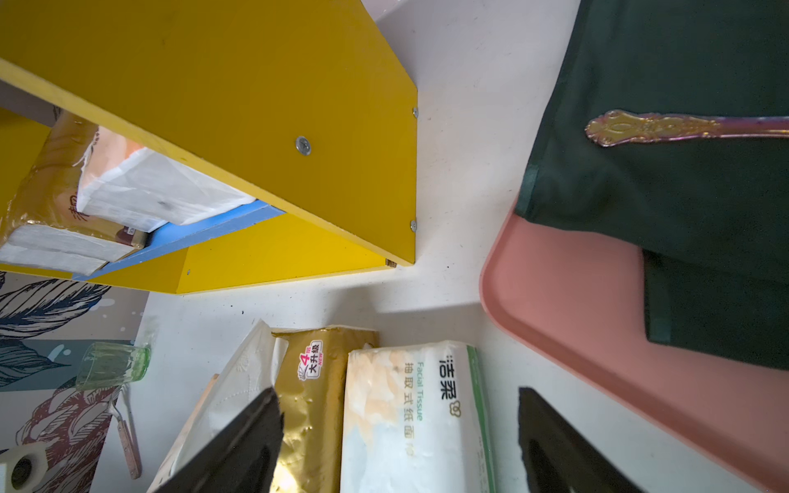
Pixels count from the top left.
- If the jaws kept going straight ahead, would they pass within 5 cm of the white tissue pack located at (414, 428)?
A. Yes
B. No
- B
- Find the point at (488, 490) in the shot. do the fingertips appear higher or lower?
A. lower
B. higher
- B
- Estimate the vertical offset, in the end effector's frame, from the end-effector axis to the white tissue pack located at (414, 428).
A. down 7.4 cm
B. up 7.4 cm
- A
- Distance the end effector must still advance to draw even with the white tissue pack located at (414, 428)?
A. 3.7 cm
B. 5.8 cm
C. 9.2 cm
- A
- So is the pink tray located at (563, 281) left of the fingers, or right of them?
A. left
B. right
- B
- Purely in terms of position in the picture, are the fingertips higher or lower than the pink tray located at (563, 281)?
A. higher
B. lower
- B
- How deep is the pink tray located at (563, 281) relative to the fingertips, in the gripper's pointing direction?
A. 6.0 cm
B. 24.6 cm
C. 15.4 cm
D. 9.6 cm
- D
